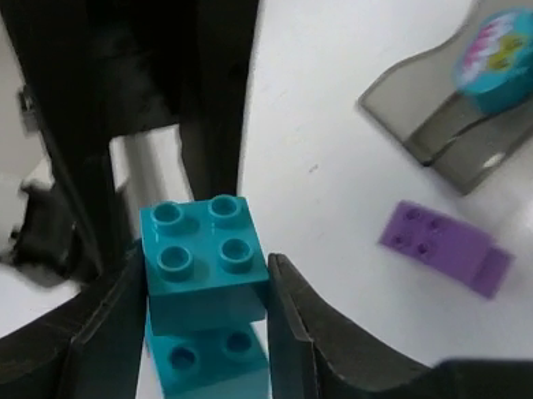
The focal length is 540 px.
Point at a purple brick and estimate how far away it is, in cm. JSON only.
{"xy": [459, 250], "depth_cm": 30.1}
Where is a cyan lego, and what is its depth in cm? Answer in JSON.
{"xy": [205, 260], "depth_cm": 14.1}
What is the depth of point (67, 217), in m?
0.52
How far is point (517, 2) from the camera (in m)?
0.36
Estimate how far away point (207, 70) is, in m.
0.16
